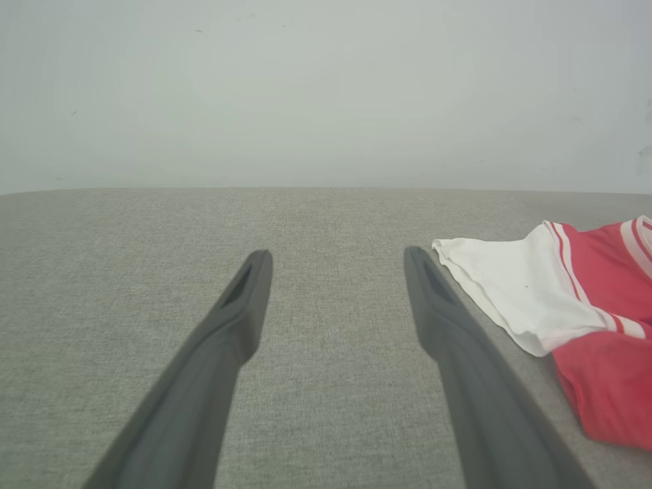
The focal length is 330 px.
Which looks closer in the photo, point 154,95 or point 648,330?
point 648,330

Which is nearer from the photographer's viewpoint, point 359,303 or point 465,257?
point 359,303

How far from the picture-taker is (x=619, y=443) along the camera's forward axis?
0.160 meters

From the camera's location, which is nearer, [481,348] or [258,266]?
[481,348]

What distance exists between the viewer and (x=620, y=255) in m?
0.268

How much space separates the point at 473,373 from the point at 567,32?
2.193 ft

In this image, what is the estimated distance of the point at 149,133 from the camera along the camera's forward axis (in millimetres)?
545

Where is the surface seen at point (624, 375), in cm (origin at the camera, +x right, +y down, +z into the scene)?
(16.6, 7.4, 16.7)

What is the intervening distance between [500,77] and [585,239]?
0.363 meters

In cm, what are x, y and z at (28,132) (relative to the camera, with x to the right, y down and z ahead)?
(-47.2, -17.9, 53.5)

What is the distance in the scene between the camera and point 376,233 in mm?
325

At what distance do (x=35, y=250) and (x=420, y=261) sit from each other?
345mm

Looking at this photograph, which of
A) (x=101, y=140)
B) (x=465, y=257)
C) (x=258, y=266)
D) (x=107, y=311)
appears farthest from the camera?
(x=101, y=140)

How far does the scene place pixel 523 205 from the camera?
0.397 m

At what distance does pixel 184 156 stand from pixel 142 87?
116mm

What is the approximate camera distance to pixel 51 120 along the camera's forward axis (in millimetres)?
526

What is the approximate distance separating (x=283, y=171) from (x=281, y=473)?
498 millimetres

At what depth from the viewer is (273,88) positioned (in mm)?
515

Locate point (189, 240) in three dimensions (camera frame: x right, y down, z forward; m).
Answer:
(-0.124, -0.004, 0.310)

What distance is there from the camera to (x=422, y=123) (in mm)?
558

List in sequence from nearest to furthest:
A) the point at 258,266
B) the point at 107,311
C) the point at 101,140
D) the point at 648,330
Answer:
the point at 258,266
the point at 648,330
the point at 107,311
the point at 101,140

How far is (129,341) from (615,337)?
29.3 centimetres

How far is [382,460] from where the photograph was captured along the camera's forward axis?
0.540 feet
